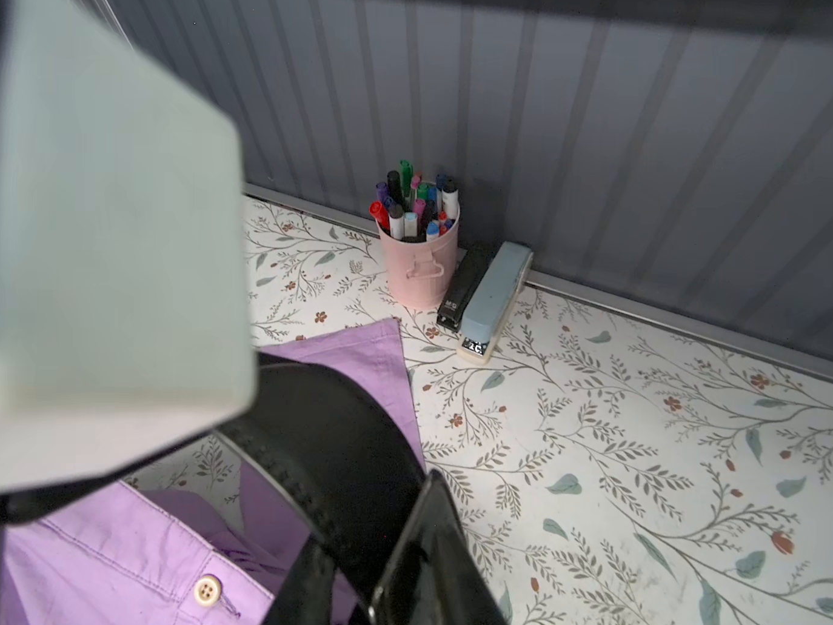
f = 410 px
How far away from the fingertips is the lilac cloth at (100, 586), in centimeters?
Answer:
~24.6 centimeters
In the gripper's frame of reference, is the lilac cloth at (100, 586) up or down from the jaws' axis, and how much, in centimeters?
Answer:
15.4 centimeters down
